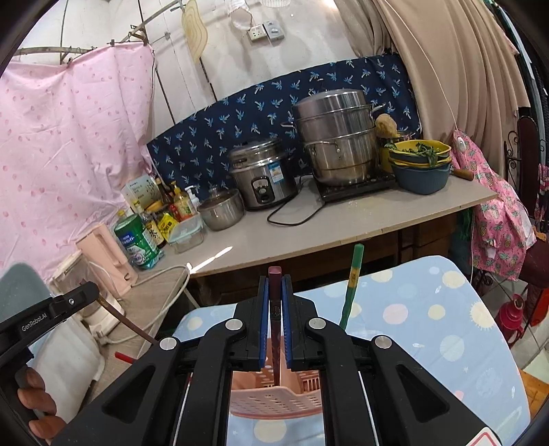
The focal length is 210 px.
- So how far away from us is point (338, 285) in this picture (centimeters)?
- About 43.7 cm.
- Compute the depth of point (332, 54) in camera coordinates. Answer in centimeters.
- About 81.0 cm.
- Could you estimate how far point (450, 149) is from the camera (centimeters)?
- About 47.5 cm.
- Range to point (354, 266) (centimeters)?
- About 17.5 cm.
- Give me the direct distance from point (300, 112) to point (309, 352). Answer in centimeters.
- About 72.3 cm.
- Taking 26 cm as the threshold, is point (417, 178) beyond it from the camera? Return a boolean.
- True
